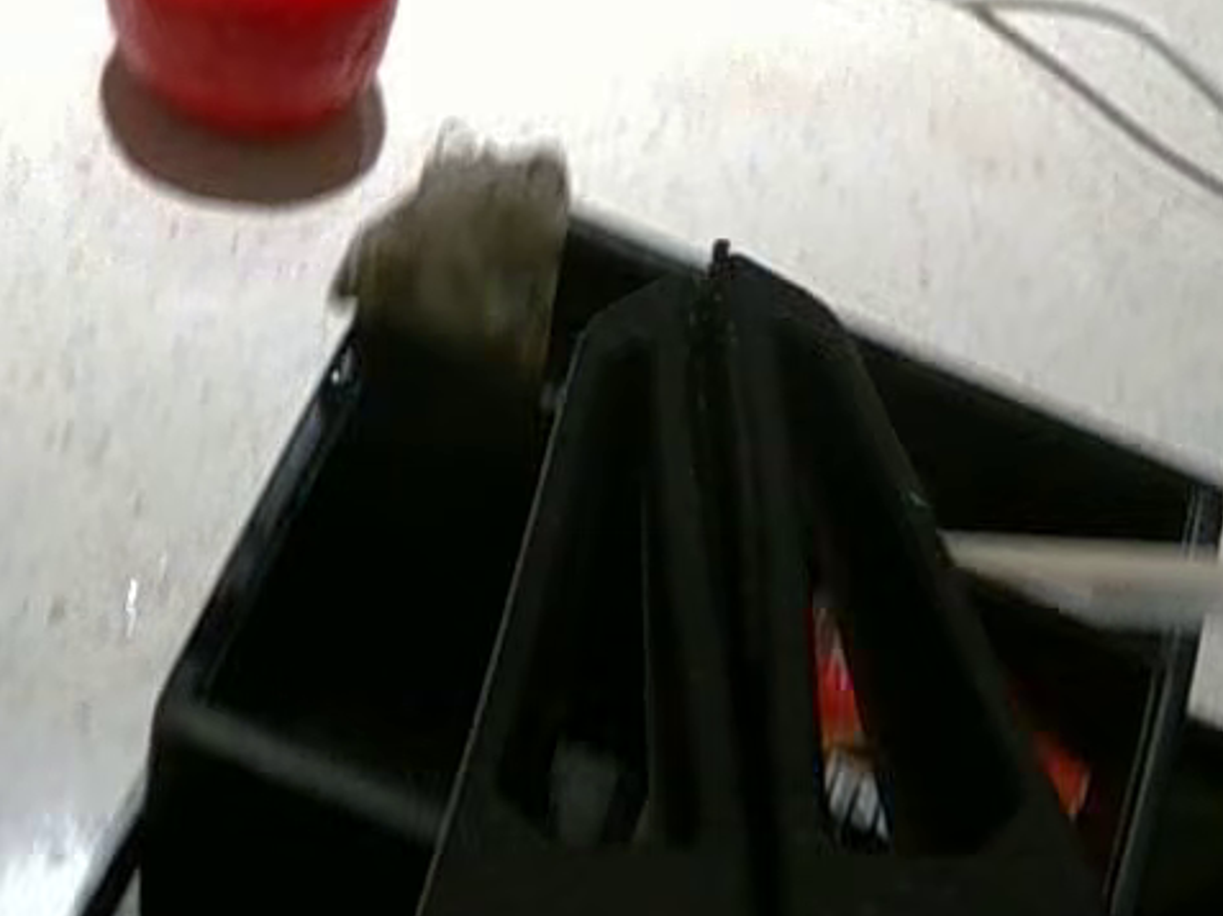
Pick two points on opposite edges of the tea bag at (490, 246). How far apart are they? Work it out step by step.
Real span ≈ 3.3 cm
Edges: (389, 208), (556, 271)
Apparent span = √((556 − 389)² + (271 − 208)²) = 178 px
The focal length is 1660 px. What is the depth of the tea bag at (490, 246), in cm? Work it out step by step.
Depth = focal length × real span ÷ apparent span = 1660 × 3.3 ÷ 178 = 30.8 cm
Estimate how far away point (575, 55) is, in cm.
49.2
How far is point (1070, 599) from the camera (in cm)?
29.7
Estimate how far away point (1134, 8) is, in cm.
57.3
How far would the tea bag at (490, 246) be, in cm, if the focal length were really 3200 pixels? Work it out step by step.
Depth = focal length × real span ÷ apparent span = 3200 × 3.3 ÷ 178 = 59.3 cm
